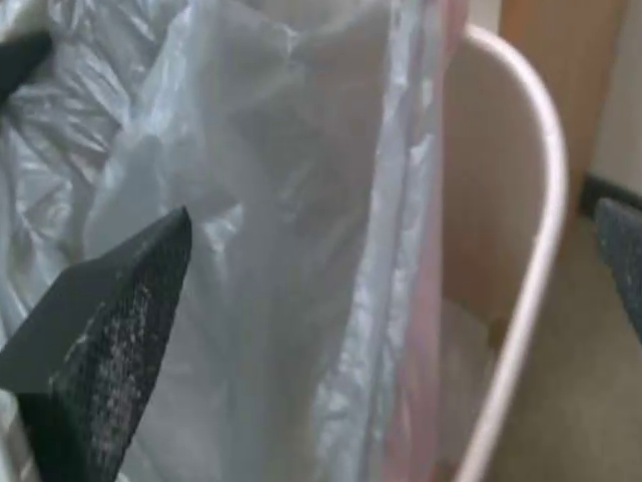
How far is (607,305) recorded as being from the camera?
0.63 meters

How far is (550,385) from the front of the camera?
58.6 centimetres

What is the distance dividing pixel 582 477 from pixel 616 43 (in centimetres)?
37.9

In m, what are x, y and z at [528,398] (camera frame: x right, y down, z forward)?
(0.251, 0.142, 0.578)

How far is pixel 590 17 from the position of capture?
0.44 meters

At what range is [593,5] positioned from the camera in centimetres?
43.7

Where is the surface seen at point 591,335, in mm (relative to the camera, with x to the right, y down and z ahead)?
(351, 92, 612)

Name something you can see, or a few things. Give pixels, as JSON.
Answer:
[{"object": "trash can", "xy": [511, 249]}]

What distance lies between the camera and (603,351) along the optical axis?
1.966 feet

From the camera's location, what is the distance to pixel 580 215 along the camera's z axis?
70.2cm

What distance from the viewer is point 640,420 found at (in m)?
0.55

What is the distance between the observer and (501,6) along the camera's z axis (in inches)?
11.63
